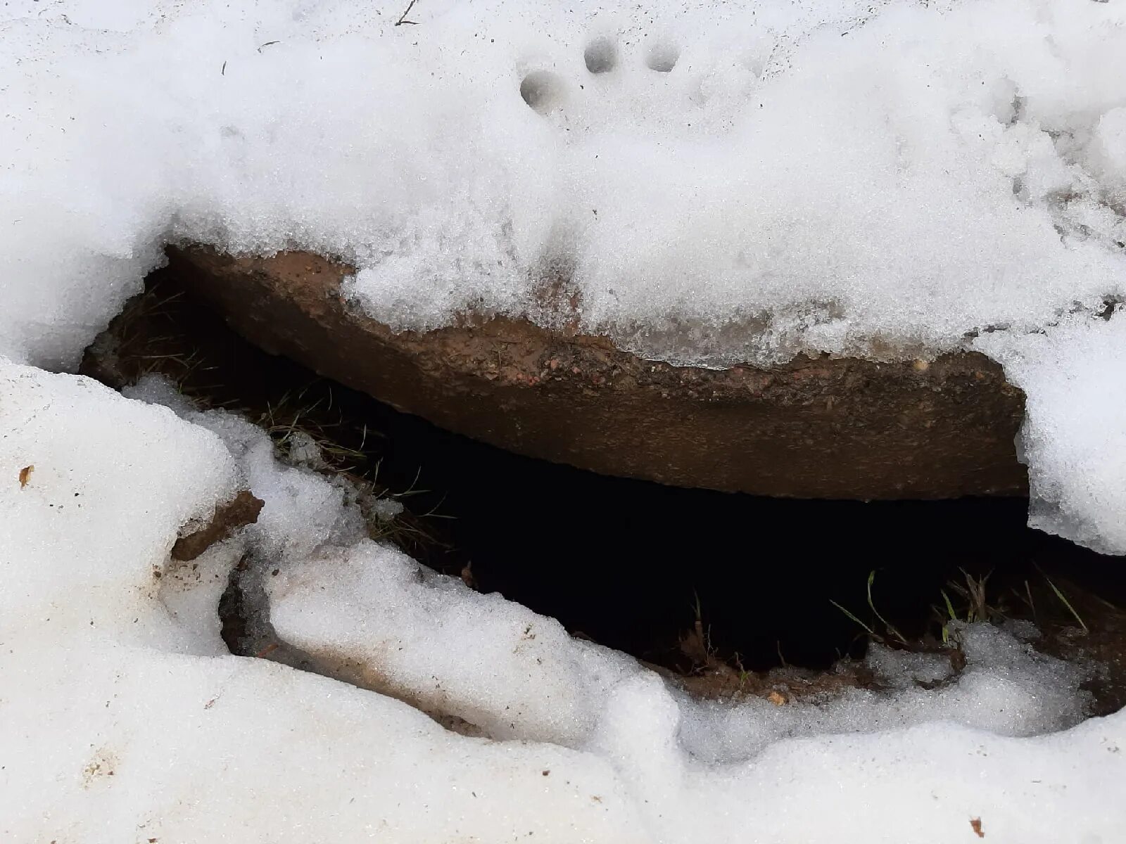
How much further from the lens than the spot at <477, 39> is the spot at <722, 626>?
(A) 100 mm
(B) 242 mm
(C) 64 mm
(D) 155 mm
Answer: A
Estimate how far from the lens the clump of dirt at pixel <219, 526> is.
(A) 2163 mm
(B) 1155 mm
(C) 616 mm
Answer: C
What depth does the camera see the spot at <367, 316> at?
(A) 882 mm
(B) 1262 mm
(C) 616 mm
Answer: C
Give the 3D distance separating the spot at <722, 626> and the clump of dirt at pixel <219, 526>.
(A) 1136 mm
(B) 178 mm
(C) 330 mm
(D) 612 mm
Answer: C
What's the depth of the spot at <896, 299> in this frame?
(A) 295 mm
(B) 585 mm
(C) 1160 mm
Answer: B
